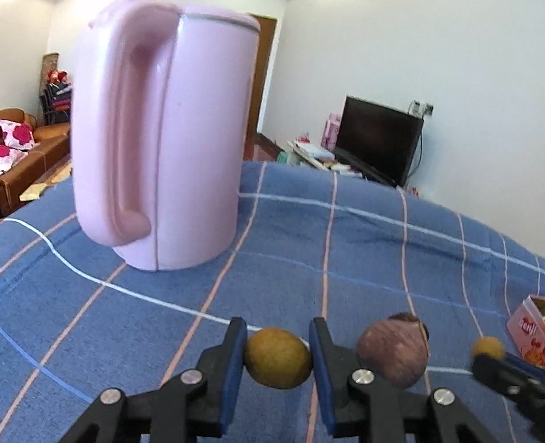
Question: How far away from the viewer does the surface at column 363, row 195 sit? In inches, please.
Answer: 12.2 in

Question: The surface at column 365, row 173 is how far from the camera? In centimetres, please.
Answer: 170.6 cm

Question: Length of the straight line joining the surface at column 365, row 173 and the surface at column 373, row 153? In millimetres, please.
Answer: 146 mm

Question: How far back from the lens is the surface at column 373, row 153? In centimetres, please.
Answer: 168.8 cm

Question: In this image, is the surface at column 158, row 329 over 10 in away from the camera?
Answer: no

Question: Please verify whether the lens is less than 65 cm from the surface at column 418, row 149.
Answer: no

